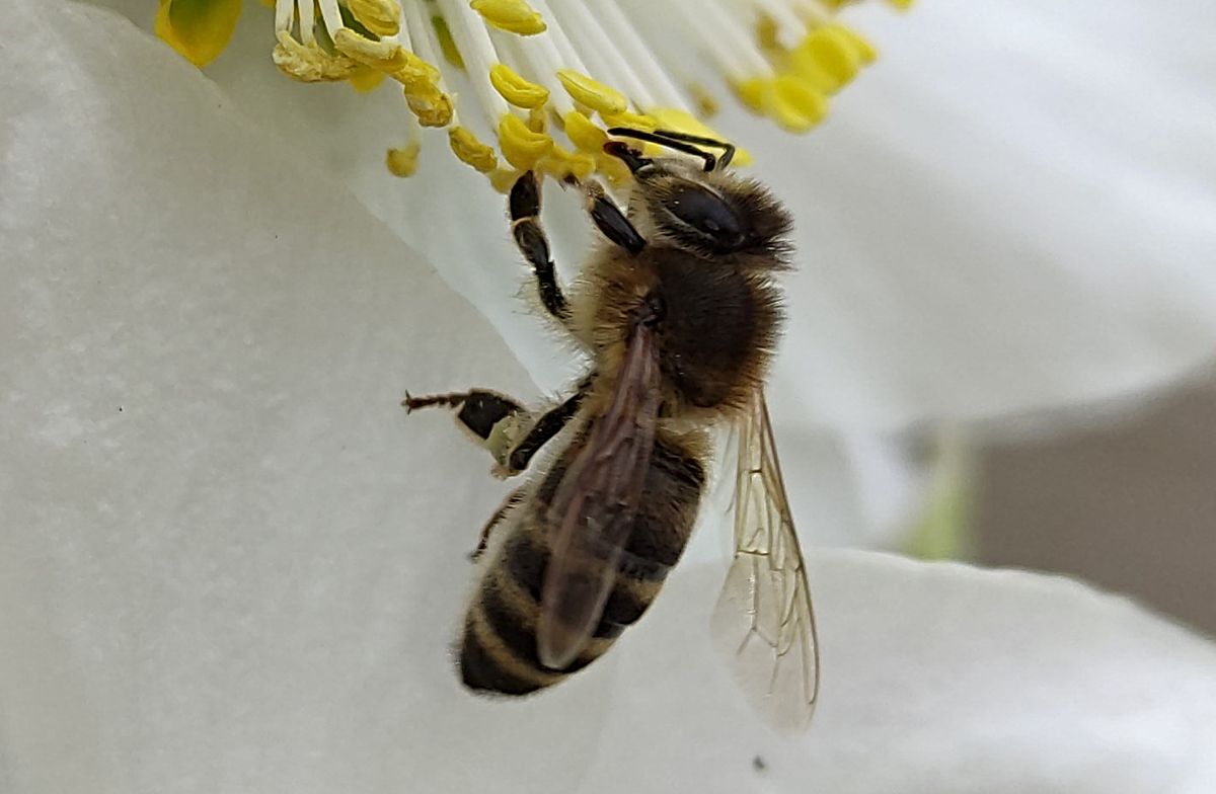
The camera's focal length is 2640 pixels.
Prompt: Would you say the surface at <79, 27> sits under 2 centimetres away from the camera?
Response: no

Prompt: Distance of the honey bee from the lens? Don't use digits.
Response: five centimetres

Prompt: Can you tell how far the surface at <629, 364> is from the camera? Don't use digits.
Response: five centimetres

Prompt: If I drew a straight line from the surface at <79, 27> to the surface at <574, 233>, how long would it be? Don't use digits.
Response: two centimetres

